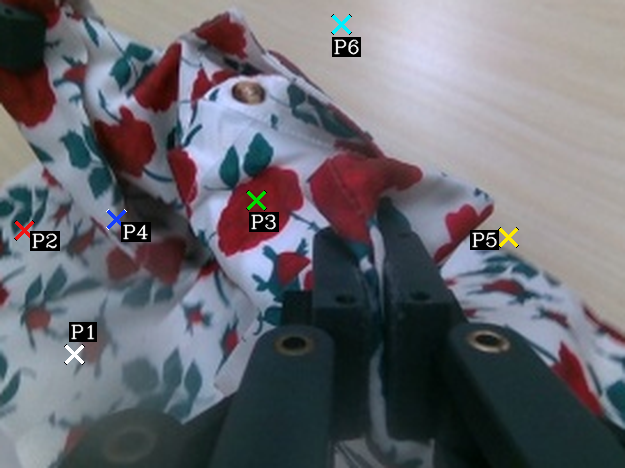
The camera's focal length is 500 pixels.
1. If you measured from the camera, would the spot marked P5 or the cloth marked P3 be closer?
The cloth marked P3
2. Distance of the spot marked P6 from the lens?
Approximately 36.6 cm
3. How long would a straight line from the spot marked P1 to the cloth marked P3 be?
Approximately 12.4 cm
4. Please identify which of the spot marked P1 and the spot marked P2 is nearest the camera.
The spot marked P1
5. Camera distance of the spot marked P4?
Approximately 20.0 cm
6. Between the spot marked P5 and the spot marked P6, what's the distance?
Approximately 21.7 cm
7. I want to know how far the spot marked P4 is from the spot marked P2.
Approximately 10.4 cm
